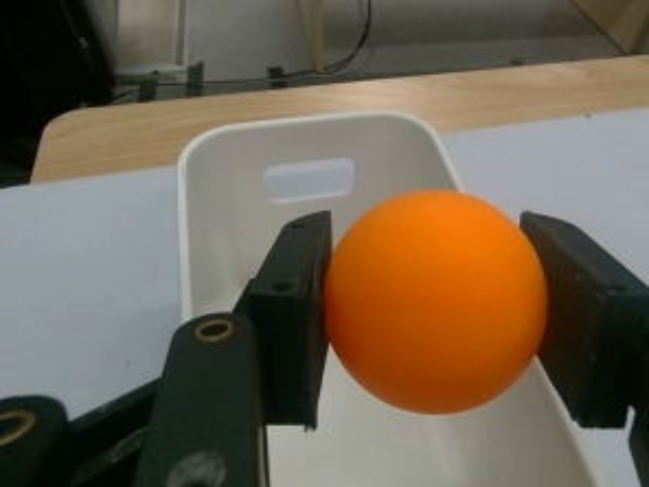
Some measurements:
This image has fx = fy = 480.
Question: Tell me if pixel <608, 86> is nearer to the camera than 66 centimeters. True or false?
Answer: True.

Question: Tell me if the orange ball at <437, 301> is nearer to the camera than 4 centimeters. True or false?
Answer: False.

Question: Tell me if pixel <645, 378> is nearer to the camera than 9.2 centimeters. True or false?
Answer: True.

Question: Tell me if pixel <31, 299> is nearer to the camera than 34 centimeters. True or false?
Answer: True.

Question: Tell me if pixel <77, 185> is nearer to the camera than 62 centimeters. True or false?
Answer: True.

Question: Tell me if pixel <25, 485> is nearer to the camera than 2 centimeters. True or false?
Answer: False.

